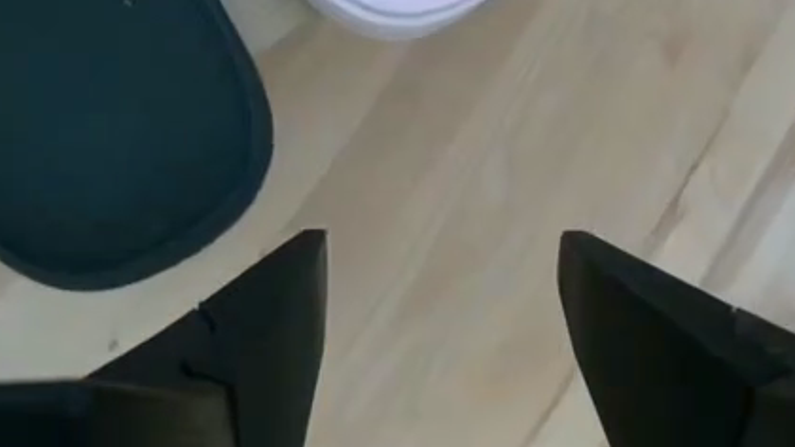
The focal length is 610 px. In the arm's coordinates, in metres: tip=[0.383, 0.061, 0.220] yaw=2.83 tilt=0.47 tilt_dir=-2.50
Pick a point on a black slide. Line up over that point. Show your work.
Black slide: at (33, 57)
Spot straight below the gripper: (297, 207)
Offset right in the image ≈ -0.080 m
Offset up in the image ≈ 0.042 m
Image right, in the arm's axes = (cos(yaw), sin(yaw)) = (cos(2.83), sin(2.83)) = (-0.952, 0.307)
Image up, in the arm's axes = (-sin(yaw), cos(yaw)) = (-0.307, -0.952)
Move = offset right × image right + offset up × image up = -0.080 × (-0.952, 0.307) + 0.042 × (-0.307, -0.952) = (0.063, -0.065) m
Goal = tip + move = (0.383, 0.061) + (0.063, -0.065) = (0.446, -0.004) m
Distance to move = √(0.063² + (-0.065)²) = 0.091 m
Lined up before the move (within 0.02 m)? 0.091 ≥ 0.02, so no
